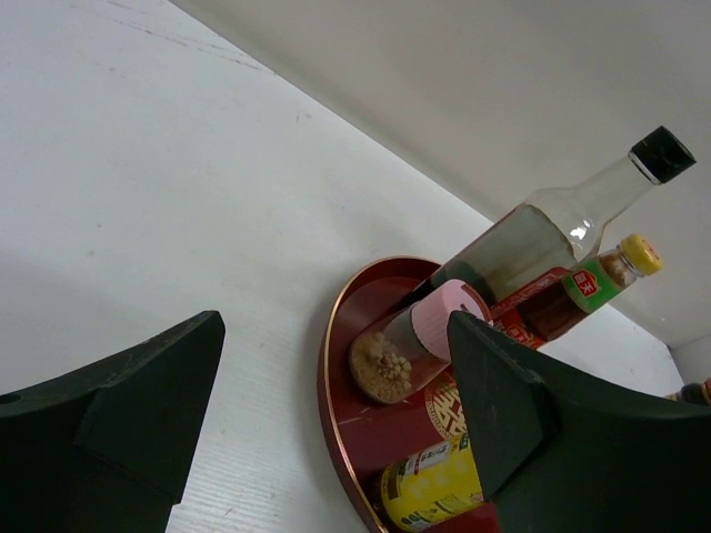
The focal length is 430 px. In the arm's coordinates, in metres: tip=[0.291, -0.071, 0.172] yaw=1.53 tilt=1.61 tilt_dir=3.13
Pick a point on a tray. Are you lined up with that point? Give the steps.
Tray: pixel (377, 422)
Going straight down, the gripper lands at: (181, 456)
Gap right in the picture ≈ 0.137 m
Gap up in the picture ≈ 0.052 m
Picture right, in the arm's axes = (cos(yaw), sin(yaw)) = (cos(1.53), sin(1.53)) = (0.041, 0.999)
Picture up, in the arm's axes = (-sin(yaw), cos(yaw)) = (-0.999, 0.041)
Move = gap right × picture right + gap up × picture up = 0.137 × (0.041, 0.999) + 0.052 × (-0.999, 0.041) = (-0.046, 0.139) m
Target = tip + move = (0.291, -0.071) + (-0.046, 0.139) = (0.245, 0.068) m
Distance to move = √((-0.046)² + 0.139²) = 0.146 m
Lined up (within 0.02 m)? 0.146 ≥ 0.02, so no
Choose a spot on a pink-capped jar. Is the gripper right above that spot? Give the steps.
Pink-capped jar: pixel (418, 345)
Going straight down, the gripper lands at: (181, 456)
Gap right in the picture ≈ 0.119 m
Gap up in the picture ≈ 0.076 m
Picture right, in the arm's axes = (cos(yaw), sin(yaw)) = (cos(1.53), sin(1.53)) = (0.041, 0.999)
Picture up, in the arm's axes = (-sin(yaw), cos(yaw)) = (-0.999, 0.041)
Move = gap right × picture right + gap up × picture up = 0.119 × (0.041, 0.999) + 0.076 × (-0.999, 0.041) = (-0.071, 0.122) m
Target = tip + move = (0.291, -0.071) + (-0.071, 0.122) = (0.220, 0.051) m
Distance to move = √((-0.071)² + 0.122²) = 0.141 m
Lined up (within 0.02 m)? 0.141 ≥ 0.02, so no
